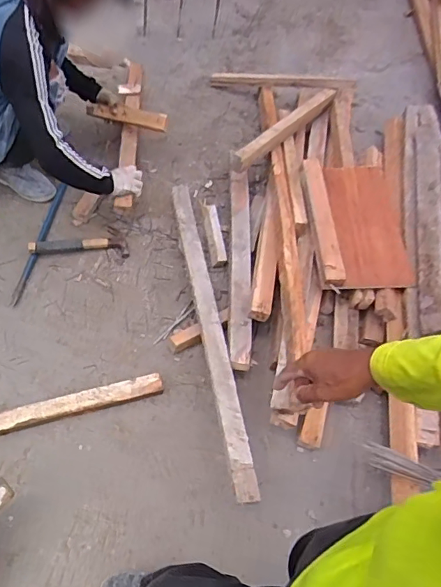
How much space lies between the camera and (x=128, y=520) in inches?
45.08

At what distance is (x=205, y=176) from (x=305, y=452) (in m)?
1.123

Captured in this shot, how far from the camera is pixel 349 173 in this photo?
71.33 inches

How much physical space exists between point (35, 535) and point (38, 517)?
45 millimetres

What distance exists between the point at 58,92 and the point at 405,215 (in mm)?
1153

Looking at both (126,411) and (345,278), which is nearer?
(126,411)

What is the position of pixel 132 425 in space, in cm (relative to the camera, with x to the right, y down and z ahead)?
(-25.9, 39.1, 130.0)

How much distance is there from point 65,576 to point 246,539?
18.61 inches

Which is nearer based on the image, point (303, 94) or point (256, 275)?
point (256, 275)

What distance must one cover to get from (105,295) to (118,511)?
2.257 ft

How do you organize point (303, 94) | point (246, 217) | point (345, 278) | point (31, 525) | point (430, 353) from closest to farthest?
point (430, 353) → point (31, 525) → point (345, 278) → point (246, 217) → point (303, 94)

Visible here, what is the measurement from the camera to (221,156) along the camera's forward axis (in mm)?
1992

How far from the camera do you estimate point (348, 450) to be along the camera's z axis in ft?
4.526

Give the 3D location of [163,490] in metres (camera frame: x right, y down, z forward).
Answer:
(-0.157, 0.541, 1.206)

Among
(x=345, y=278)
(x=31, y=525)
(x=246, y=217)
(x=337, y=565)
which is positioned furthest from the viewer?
(x=246, y=217)

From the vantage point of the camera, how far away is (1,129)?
147.7 cm

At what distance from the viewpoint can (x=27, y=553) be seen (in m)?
1.033

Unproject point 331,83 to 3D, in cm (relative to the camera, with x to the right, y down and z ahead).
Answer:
(37.5, -77.4, 209.7)

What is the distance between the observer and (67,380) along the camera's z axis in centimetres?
133.1

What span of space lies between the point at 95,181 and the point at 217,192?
0.507 m

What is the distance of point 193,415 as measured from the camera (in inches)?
53.18

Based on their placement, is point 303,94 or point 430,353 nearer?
point 430,353

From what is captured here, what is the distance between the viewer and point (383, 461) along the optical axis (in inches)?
47.86
